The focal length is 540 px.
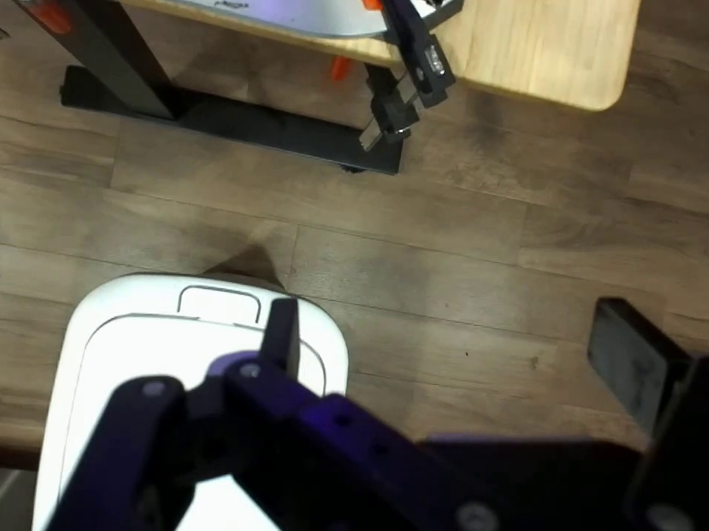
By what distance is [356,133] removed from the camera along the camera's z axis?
111.7 cm

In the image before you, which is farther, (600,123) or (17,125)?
(600,123)

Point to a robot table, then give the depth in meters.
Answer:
[535,51], 0.392 meters

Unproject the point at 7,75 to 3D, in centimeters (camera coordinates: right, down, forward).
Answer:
(-70.0, -38.4, 108.7)

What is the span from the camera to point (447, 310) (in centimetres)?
124.9

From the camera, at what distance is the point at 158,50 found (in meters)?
1.124

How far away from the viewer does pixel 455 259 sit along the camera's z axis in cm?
124.5

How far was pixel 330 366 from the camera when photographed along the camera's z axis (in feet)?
2.028

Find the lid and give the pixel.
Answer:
(159, 354)

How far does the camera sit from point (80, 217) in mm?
1122

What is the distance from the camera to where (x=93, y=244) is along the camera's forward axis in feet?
3.701

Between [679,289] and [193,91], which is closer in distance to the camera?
[193,91]

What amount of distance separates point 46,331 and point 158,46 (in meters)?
0.640

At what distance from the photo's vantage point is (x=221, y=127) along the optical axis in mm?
1075

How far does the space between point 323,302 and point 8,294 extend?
0.651m

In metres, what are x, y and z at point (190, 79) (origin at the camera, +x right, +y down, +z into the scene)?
(-0.344, -0.392, 1.136)

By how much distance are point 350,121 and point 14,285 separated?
78.4 cm

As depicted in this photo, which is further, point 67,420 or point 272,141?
point 272,141

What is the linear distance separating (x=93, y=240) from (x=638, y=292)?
4.100ft
